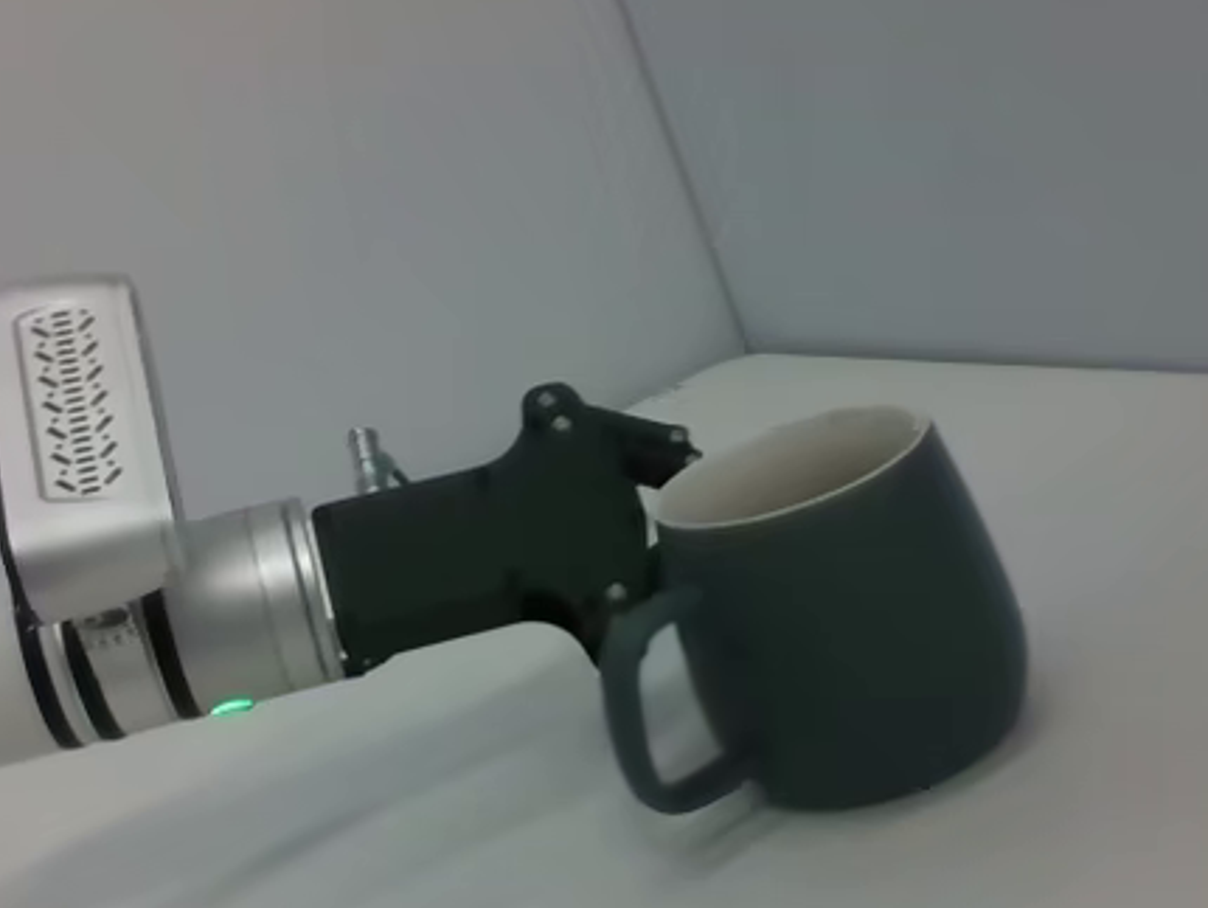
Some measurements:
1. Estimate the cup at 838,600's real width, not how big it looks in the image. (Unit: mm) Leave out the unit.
109
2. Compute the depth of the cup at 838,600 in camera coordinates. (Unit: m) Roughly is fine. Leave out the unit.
0.43
